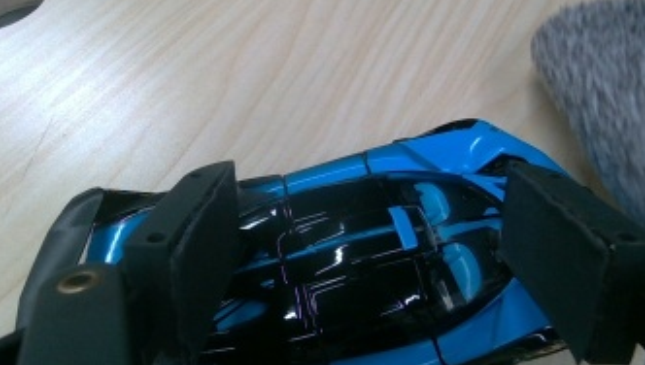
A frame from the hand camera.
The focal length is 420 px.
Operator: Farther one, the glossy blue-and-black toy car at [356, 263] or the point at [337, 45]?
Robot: the point at [337, 45]
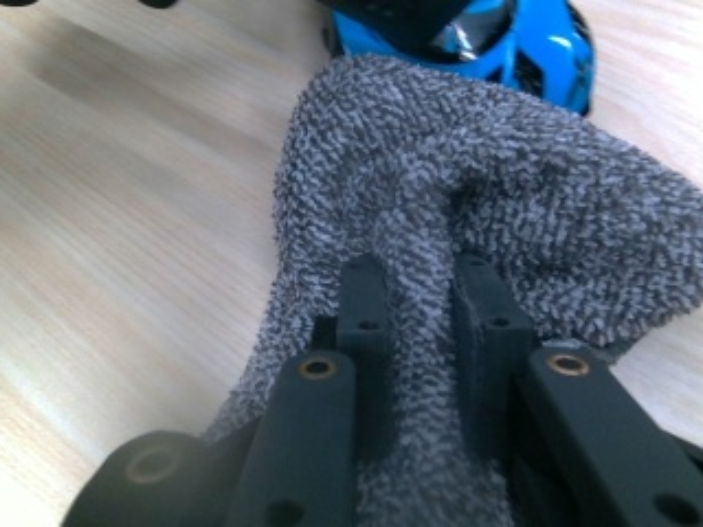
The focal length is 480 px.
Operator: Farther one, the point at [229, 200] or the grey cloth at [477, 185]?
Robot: the point at [229, 200]
